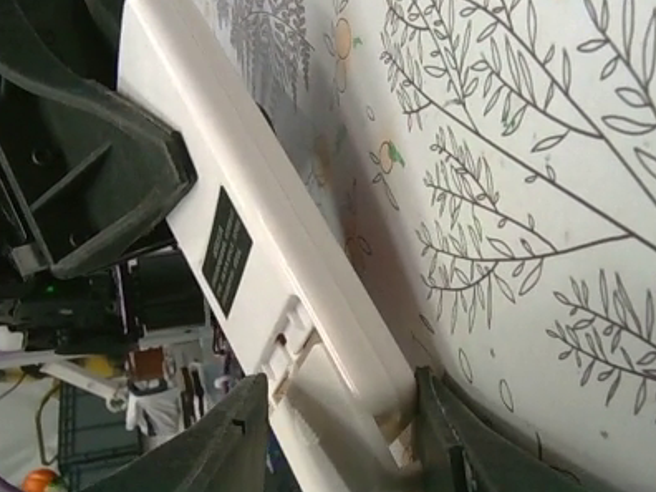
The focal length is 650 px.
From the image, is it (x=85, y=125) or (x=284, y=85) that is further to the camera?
(x=284, y=85)

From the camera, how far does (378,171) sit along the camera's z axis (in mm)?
168

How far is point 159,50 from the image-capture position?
165mm

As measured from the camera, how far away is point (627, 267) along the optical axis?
0.08m

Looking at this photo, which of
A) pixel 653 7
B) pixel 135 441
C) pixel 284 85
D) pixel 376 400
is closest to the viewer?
pixel 653 7

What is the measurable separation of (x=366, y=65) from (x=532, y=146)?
76 mm

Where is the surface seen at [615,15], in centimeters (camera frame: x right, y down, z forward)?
(3.6, -2.9, 8.3)

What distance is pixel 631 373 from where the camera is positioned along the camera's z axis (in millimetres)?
85

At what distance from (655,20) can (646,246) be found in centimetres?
2.7

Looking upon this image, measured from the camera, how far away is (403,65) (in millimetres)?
147

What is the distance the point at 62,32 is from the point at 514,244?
196 mm

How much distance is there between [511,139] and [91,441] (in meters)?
2.99

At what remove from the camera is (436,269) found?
14.0 centimetres

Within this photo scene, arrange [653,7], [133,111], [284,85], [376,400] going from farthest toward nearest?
[284,85] > [133,111] > [376,400] > [653,7]

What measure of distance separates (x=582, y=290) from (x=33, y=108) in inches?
7.53

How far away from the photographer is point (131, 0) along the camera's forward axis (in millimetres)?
172

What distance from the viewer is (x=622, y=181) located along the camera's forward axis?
0.276 ft

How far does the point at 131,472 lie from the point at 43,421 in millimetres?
3315

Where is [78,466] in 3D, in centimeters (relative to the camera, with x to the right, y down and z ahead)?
(-104.4, 92.2, 267.1)

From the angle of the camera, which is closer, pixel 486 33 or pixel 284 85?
pixel 486 33

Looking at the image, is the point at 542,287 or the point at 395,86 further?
the point at 395,86

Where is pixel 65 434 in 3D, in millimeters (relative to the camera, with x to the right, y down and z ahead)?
(-1141, 822, 2789)

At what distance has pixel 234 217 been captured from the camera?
154mm
